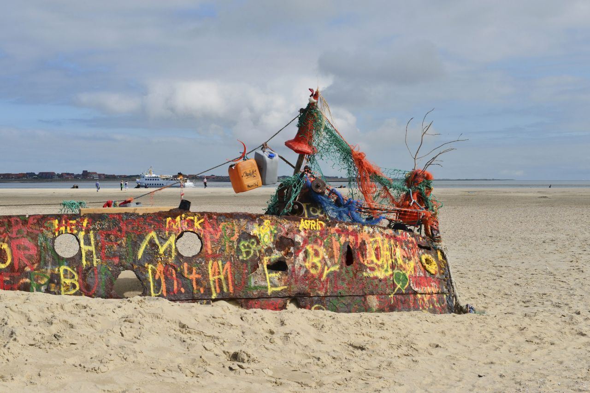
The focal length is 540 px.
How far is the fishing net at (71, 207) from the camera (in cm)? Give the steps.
Endpoints: (60, 206), (86, 206)
True span: about 34.8 cm
Span in pixels = 86 - 60 = 26 px
Depth = focal length * true span / span in pixels = 540 * 34.8 / 26 = 722.8 cm
